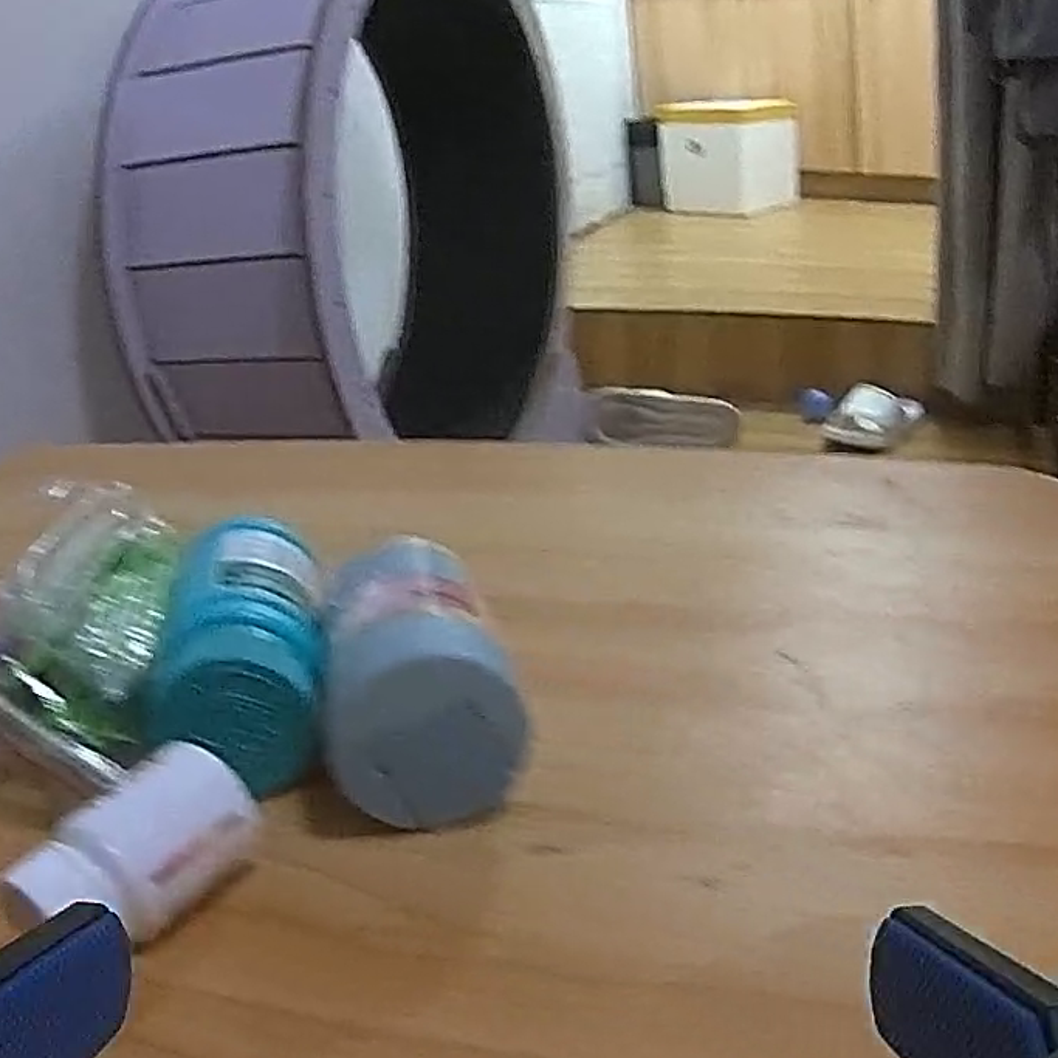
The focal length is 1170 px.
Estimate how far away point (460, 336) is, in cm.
179.7
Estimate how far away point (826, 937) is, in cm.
23.9
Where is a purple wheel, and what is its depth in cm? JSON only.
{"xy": [310, 199], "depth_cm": 107.6}
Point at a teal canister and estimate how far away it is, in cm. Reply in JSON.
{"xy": [236, 665], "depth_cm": 28.6}
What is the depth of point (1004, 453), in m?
1.781
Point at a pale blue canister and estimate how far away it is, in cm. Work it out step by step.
Location: (420, 694)
Edges: (321, 684), (519, 684)
Span in the image = 519 − 321 = 198 px
Actual span ≈ 4.7 cm
Depth = focal length × actual span ÷ span in the image = 1170 × 4.7 ÷ 198 = 27.8 cm
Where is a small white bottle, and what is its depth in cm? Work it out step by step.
Location: (143, 832)
Edges: (89, 802), (180, 916)
Span in the image = √((180 − 89)² + (916 − 802)²) = 146 px
Actual span ≈ 3.3 cm
Depth = focal length × actual span ÷ span in the image = 1170 × 3.3 ÷ 146 = 26.4 cm
